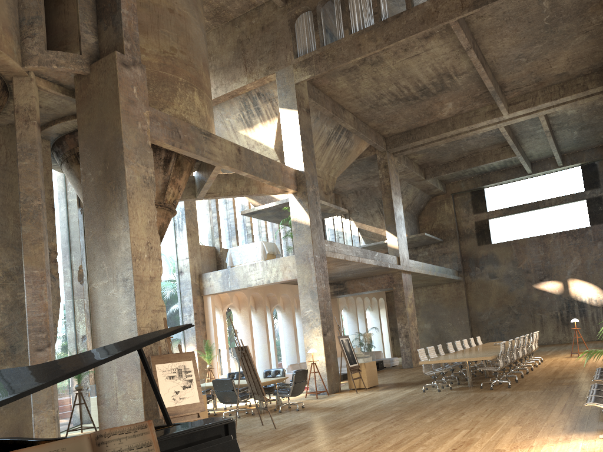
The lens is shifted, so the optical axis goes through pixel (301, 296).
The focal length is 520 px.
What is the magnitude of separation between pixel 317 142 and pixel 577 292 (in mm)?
15977

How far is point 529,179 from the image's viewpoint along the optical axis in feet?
176

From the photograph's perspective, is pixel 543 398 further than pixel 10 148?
No

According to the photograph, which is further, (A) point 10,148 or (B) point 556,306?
(B) point 556,306

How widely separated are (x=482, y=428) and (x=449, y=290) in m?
22.2

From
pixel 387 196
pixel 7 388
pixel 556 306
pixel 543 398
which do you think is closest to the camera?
pixel 7 388

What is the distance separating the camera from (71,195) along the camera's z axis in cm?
1371

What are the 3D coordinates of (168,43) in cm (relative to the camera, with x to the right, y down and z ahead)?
(-282, -536, 1098)

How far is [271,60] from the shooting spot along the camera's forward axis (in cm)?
1515

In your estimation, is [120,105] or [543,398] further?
[543,398]

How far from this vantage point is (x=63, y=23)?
10437mm

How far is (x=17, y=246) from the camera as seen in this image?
1017cm

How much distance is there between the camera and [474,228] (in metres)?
28.4

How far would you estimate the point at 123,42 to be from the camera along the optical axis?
8.53 m

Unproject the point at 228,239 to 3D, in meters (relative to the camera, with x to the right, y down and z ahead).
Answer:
(-8.05, -6.22, 57.29)

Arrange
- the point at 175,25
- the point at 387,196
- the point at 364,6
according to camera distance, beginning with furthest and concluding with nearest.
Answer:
the point at 387,196 > the point at 364,6 > the point at 175,25

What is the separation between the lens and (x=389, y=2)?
19.2m

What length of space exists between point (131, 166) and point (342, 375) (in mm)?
11703

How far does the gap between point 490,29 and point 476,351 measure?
873 centimetres

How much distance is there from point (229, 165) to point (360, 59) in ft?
19.0

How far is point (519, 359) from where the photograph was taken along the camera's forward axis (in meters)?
14.8

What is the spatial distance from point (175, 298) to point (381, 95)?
4526cm

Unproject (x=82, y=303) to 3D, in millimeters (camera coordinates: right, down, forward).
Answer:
(-5707, 194, 13464)
